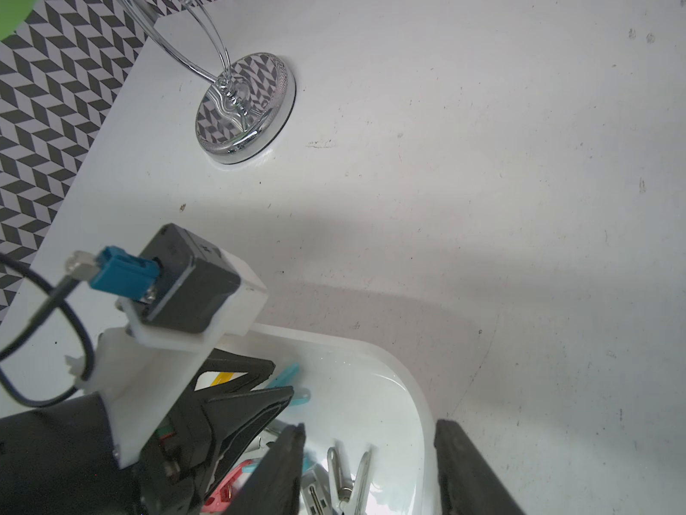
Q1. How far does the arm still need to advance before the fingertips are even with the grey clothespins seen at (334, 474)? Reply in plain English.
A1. The along-axis distance from the fingertips to the grey clothespins seen at (334, 474) works out to 0.060 meters.

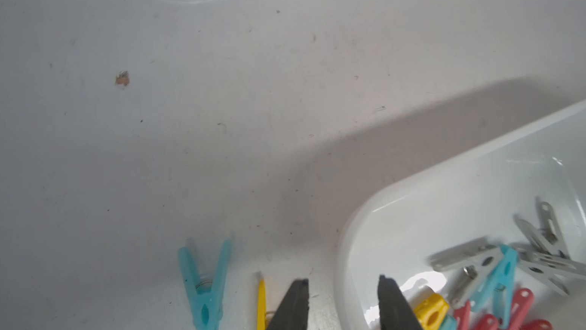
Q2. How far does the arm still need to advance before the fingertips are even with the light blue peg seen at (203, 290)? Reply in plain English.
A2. The along-axis distance from the fingertips to the light blue peg seen at (203, 290) works out to 0.043 meters.

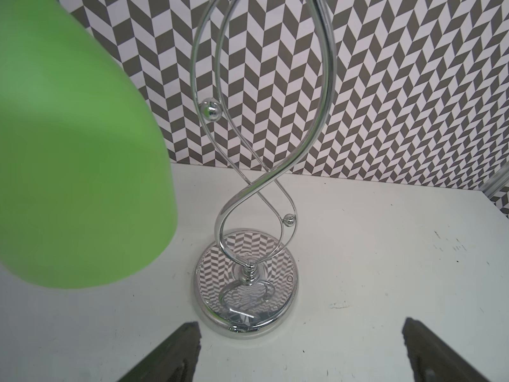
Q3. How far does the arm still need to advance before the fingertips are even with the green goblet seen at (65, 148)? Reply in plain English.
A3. The along-axis distance from the fingertips to the green goblet seen at (65, 148) works out to 0.011 meters.

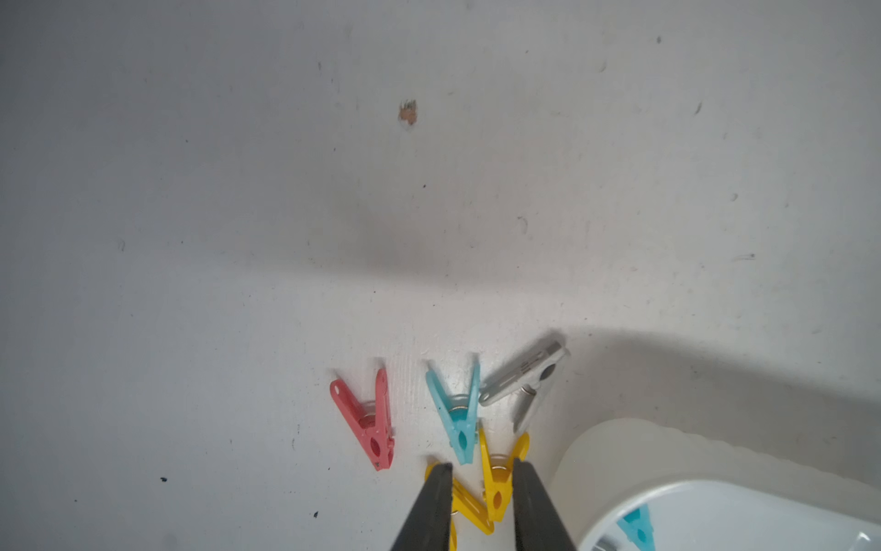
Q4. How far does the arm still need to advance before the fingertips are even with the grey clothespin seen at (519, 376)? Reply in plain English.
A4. The along-axis distance from the fingertips to the grey clothespin seen at (519, 376) works out to 0.076 meters.

